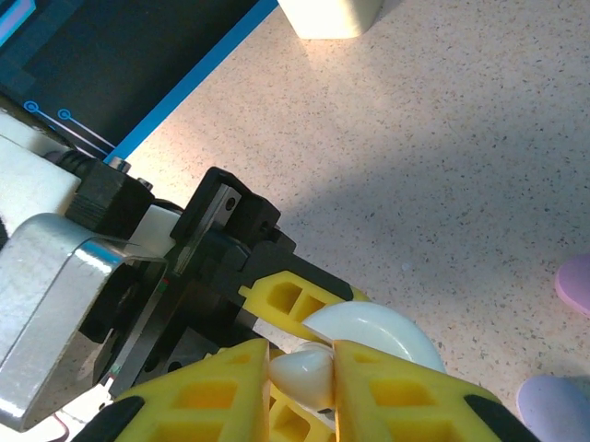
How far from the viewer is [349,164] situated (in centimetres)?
40.2

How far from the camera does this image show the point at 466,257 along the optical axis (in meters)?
0.311

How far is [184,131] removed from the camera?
1.829ft

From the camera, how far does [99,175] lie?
8.6 cm

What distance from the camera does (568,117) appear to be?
12.55 inches

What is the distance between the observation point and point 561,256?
0.281 m

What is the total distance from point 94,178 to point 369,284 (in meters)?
0.287

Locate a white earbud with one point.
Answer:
(314, 376)

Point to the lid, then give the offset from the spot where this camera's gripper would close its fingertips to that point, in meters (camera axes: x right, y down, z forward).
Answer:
(378,330), offset (0.021, -0.005, 0.007)

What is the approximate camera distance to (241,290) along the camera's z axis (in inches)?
5.05

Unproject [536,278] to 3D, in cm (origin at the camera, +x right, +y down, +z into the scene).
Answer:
(19.0, 4.3, 28.3)

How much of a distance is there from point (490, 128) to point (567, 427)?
253mm

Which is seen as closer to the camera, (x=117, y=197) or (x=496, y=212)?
(x=117, y=197)

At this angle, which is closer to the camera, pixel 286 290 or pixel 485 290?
pixel 286 290

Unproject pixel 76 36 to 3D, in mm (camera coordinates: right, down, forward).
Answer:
(-317, -273, 516)

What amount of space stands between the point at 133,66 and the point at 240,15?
208 mm

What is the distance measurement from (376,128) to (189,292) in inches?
12.88

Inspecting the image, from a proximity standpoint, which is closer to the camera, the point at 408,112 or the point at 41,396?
the point at 41,396

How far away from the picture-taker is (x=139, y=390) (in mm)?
65
